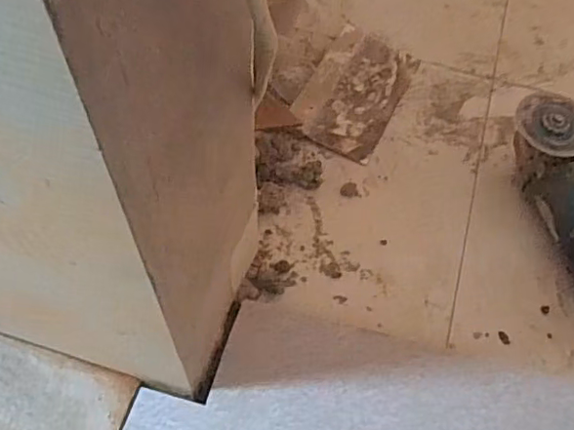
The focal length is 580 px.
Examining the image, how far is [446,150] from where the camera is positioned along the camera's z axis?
73.1 cm

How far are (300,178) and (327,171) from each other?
42mm

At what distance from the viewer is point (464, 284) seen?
636mm

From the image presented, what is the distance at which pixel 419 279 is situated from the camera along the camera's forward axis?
2.080 ft

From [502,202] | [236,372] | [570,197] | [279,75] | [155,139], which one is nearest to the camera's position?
[155,139]

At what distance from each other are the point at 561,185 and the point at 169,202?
0.48m

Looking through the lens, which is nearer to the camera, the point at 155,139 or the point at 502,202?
the point at 155,139

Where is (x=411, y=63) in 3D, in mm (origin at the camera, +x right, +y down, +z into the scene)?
(171, -208, 806)

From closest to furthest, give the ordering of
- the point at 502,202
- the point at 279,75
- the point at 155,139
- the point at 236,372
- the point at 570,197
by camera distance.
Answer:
the point at 155,139
the point at 236,372
the point at 570,197
the point at 502,202
the point at 279,75

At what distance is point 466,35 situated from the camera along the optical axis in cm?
84.8

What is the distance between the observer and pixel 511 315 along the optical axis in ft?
2.03

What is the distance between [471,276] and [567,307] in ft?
0.35

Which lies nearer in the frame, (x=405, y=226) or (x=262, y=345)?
(x=262, y=345)

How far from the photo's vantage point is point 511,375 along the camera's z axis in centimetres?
55.8

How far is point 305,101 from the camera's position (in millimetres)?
742

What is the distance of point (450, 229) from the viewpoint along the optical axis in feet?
2.20

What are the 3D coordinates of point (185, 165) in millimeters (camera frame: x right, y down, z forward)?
(-56, -27, 325)

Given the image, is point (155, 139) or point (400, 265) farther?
point (400, 265)

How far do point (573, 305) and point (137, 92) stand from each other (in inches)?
21.73

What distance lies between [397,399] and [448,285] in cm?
14.9

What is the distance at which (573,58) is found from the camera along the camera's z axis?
2.764ft

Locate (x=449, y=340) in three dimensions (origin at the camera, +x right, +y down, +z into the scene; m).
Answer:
(0.169, 0.131, 0.601)

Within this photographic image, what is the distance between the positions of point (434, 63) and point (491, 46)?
9.7cm
